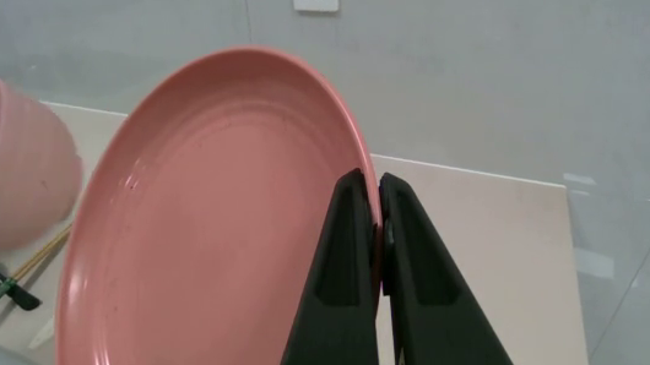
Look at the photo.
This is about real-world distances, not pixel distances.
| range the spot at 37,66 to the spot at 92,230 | 46.6in |
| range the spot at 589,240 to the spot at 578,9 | 16.0in |
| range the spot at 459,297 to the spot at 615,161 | 27.7in |
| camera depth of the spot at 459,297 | 3.0in |
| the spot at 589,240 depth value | 27.7in |
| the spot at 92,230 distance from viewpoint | 7.3in |
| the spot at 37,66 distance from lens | 43.7in |
